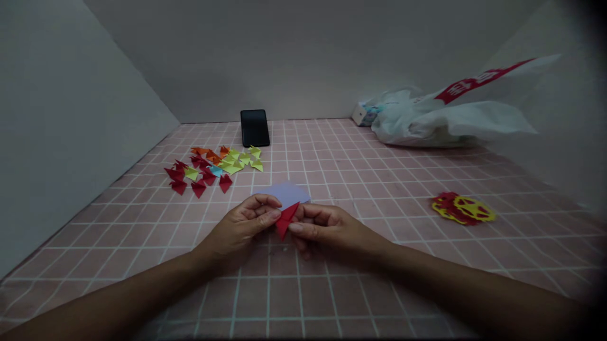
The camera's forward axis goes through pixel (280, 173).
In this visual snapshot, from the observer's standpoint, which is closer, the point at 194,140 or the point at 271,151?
the point at 271,151

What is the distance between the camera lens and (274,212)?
7.79 inches

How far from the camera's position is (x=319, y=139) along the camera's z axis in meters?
0.445

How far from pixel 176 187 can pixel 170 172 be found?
0.056 metres

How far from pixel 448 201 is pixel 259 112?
1.746 feet

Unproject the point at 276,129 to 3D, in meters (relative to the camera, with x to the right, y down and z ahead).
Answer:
(-0.012, -0.193, 0.493)

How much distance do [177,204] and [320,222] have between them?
27.4 cm

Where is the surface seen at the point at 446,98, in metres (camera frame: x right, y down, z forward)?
(0.401, -0.240, 0.355)

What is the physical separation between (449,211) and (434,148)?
25.9cm

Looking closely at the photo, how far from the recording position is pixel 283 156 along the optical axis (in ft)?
1.289

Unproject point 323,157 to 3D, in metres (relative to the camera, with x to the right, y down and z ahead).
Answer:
(0.112, -0.055, 0.384)

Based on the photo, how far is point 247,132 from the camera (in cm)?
42.8

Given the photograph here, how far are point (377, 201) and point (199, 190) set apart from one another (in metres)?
0.363

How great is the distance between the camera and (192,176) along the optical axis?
0.345 meters

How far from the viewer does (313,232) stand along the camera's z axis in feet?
0.543

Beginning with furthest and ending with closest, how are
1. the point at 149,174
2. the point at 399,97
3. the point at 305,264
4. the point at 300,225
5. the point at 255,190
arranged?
the point at 399,97
the point at 149,174
the point at 255,190
the point at 305,264
the point at 300,225

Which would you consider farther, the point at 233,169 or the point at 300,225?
the point at 233,169

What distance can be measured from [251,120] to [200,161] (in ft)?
0.726

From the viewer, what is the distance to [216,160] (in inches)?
14.63

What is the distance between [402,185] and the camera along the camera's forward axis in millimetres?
310

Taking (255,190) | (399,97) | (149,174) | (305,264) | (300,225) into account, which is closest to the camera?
(300,225)

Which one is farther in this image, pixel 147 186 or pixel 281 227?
pixel 147 186

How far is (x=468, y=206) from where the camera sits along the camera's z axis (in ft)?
0.863
